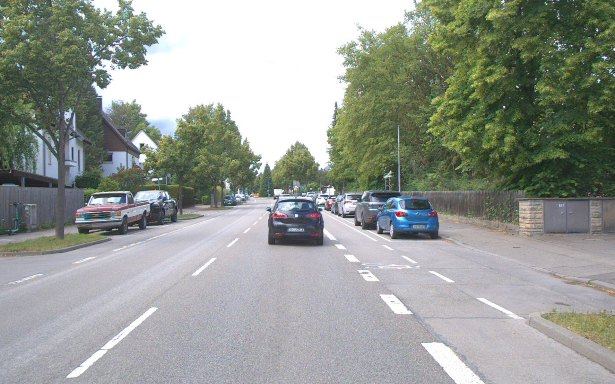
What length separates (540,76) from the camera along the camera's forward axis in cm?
1984

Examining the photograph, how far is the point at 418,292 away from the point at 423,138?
1190 inches

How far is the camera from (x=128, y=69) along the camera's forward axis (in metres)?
21.0

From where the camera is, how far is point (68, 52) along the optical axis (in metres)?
17.9

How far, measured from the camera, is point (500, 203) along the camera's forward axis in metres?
21.7

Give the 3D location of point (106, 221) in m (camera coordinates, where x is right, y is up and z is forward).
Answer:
(-8.47, -1.19, 23.58)

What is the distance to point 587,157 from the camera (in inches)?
771

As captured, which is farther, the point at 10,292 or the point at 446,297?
the point at 10,292

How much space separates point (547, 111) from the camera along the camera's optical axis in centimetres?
2050

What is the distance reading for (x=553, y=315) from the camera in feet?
22.3

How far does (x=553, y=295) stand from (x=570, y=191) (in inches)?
464

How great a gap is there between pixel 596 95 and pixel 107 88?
1722cm

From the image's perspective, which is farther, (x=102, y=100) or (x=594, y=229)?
(x=102, y=100)

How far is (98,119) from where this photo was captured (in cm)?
5415

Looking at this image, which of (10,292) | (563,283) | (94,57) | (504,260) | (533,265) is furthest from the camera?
(94,57)

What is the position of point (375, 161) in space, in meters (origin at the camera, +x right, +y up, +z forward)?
(5.09, 2.12, 41.53)

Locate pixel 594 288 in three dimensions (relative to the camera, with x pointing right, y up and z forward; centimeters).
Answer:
(487, -157, 953)

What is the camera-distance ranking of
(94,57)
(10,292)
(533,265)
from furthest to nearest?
(94,57), (533,265), (10,292)

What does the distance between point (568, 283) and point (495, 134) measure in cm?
1016

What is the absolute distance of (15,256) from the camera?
1559cm

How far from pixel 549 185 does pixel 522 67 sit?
4.18 m

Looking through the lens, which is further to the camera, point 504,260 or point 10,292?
point 504,260

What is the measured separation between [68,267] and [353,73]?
35.5 metres
